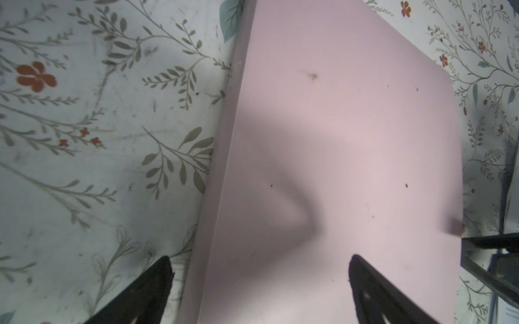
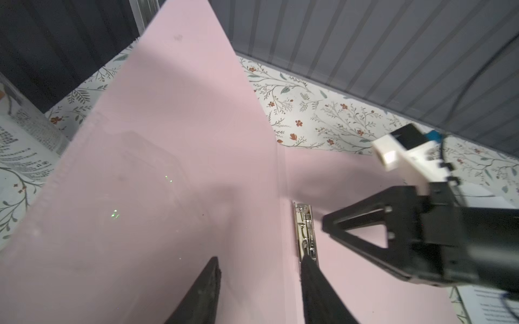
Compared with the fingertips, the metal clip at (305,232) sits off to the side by 7.0 cm to the right.
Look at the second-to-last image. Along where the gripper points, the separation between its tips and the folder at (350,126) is 5.7 cm.
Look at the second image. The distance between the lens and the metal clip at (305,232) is 26.9 cm.
